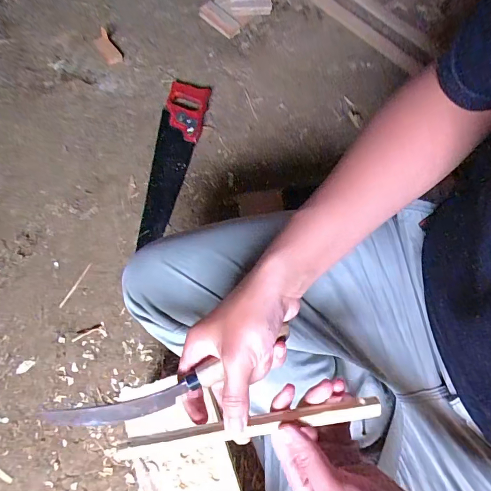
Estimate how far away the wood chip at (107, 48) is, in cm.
90.8
